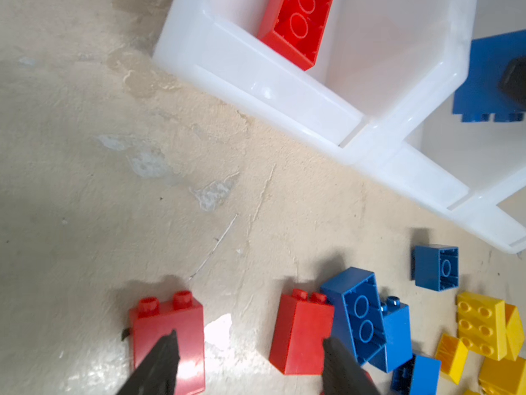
[request] does the small red two-stud brick @ (163, 315) fall within 6.9 centimetres of gripper tips
(yes/no)
[reply] Yes.
